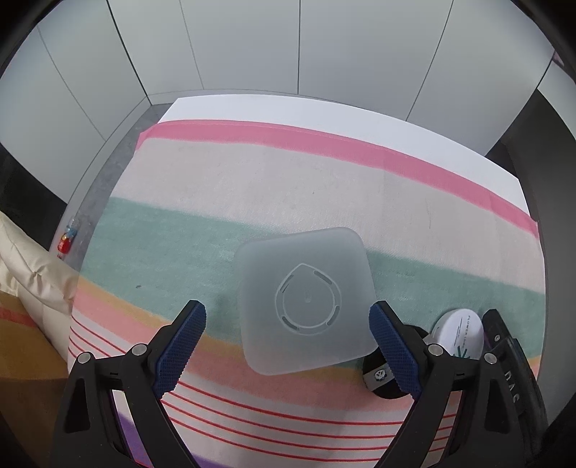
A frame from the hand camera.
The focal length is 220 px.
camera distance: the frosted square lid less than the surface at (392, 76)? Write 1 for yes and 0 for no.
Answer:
1
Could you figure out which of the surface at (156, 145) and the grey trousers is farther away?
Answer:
I don't see the grey trousers anywhere in the frame.
